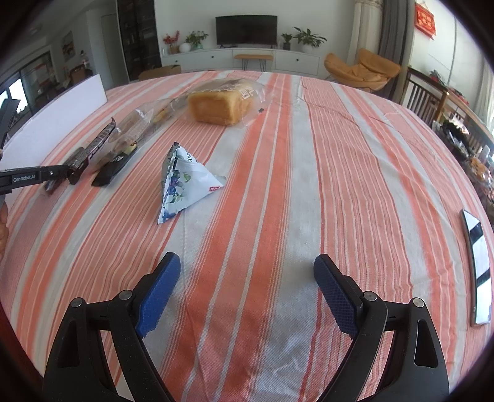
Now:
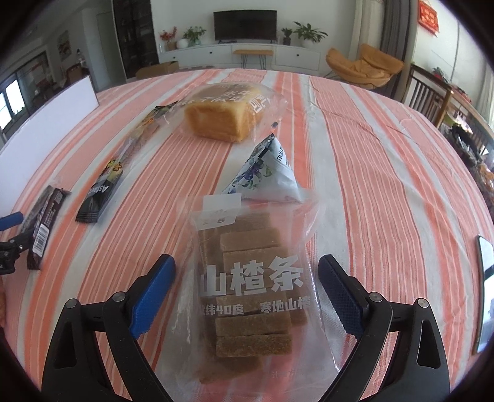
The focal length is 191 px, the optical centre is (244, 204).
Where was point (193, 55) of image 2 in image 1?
[195, 59]
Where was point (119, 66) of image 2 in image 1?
[122, 69]
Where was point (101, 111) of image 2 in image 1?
[110, 105]
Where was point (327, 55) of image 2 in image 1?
[325, 60]
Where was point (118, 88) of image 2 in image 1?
[124, 87]
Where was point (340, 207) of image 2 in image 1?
[314, 170]
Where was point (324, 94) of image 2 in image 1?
[312, 91]
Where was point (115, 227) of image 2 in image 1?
[125, 186]
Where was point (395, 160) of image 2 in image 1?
[373, 141]
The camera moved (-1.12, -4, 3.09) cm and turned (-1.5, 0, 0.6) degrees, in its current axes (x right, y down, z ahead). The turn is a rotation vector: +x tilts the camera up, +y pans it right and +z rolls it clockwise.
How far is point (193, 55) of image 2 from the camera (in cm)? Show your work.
In image 1: (195, 59)
Lens distortion: too large to triangulate
Depth ≈ 205.0 cm
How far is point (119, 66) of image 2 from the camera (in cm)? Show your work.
In image 1: (122, 69)
Lens distortion: too large to triangulate
Depth ≈ 250.9 cm
